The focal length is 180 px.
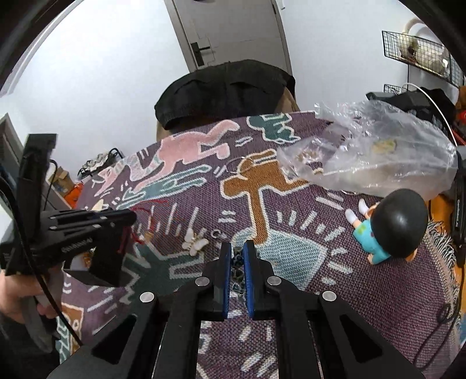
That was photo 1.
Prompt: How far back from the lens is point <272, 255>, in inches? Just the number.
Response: 7.7

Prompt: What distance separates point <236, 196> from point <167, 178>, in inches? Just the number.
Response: 6.8

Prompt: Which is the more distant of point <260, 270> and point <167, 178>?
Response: point <167, 178>

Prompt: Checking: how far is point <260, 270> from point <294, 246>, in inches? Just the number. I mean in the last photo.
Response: 4.7

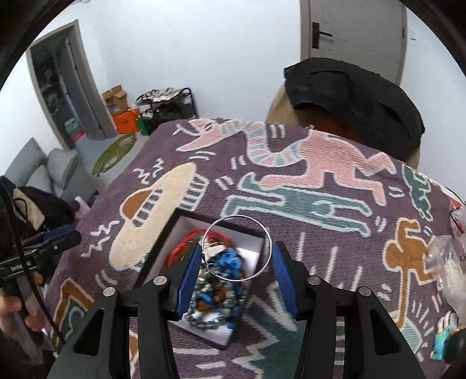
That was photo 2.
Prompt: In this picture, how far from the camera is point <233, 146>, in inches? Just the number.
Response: 13.7

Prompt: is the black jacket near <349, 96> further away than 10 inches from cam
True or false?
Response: true

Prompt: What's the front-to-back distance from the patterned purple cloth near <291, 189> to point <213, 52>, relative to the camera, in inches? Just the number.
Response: 34.7

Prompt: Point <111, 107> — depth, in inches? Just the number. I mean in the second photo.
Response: 69.0

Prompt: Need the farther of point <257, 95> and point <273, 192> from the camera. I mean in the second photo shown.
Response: point <257, 95>

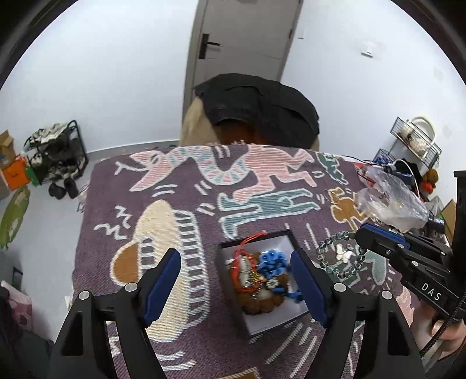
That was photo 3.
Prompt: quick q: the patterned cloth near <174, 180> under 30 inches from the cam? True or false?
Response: true

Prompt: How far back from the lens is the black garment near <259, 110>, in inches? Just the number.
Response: 22.4

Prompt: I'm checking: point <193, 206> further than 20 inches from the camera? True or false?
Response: false

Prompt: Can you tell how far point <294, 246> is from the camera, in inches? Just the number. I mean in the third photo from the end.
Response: 7.7

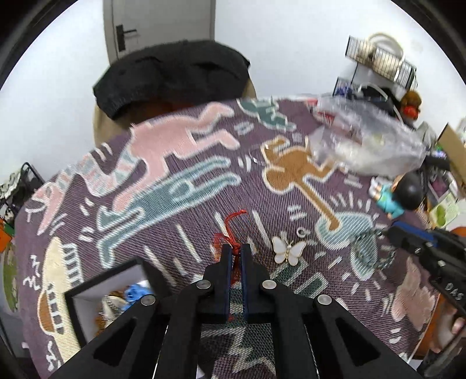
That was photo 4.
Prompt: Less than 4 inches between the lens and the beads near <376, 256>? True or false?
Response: false

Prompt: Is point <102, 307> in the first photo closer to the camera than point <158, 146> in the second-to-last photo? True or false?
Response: true

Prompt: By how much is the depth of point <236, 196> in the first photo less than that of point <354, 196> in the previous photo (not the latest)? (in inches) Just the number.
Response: 5.8

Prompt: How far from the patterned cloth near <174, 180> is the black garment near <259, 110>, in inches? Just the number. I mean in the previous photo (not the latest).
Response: 16.3

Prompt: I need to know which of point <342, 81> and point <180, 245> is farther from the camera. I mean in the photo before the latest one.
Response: point <342, 81>

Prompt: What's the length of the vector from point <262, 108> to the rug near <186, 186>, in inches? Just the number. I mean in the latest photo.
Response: 10.0

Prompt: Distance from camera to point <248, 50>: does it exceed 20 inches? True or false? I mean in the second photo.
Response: true

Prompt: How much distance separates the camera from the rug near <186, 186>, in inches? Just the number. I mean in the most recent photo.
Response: 9.6

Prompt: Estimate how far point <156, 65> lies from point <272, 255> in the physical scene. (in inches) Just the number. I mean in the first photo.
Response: 67.0

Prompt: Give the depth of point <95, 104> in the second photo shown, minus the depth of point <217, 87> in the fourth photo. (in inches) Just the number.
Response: 48.4

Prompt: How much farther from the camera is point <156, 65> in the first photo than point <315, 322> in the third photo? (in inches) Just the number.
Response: 35.7

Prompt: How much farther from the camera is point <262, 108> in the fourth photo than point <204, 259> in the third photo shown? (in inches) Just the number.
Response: 4.3

